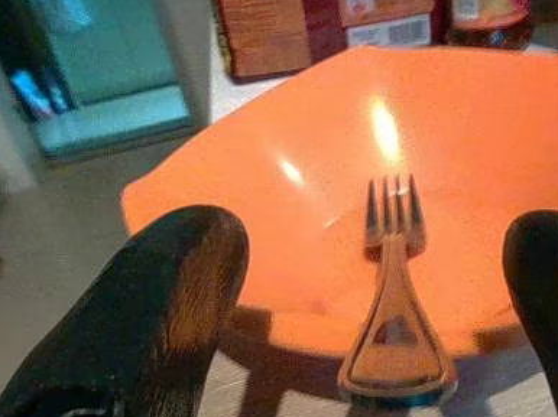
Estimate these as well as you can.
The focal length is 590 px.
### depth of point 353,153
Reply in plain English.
The estimated depth of point 353,153 from the camera is 259 mm.

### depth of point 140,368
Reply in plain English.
The estimated depth of point 140,368 from the camera is 63 mm.

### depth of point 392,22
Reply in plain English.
The estimated depth of point 392,22 from the camera is 428 mm.

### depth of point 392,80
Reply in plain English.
The estimated depth of point 392,80 from the camera is 268 mm.

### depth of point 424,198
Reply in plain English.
The estimated depth of point 424,198 from the camera is 251 mm.

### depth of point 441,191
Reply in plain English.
The estimated depth of point 441,191 from the camera is 249 mm.

